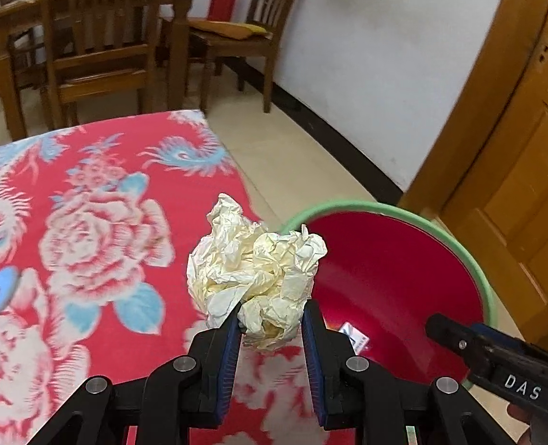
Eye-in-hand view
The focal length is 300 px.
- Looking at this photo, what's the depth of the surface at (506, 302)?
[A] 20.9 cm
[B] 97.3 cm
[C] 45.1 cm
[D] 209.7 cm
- B
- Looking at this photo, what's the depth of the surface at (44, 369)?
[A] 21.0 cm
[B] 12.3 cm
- B
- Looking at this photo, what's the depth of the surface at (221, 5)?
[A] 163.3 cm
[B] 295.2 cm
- A
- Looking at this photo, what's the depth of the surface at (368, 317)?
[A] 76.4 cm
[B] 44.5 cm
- B
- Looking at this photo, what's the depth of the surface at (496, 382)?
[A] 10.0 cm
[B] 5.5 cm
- A
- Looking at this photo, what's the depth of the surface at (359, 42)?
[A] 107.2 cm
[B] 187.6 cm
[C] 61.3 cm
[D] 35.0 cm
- A
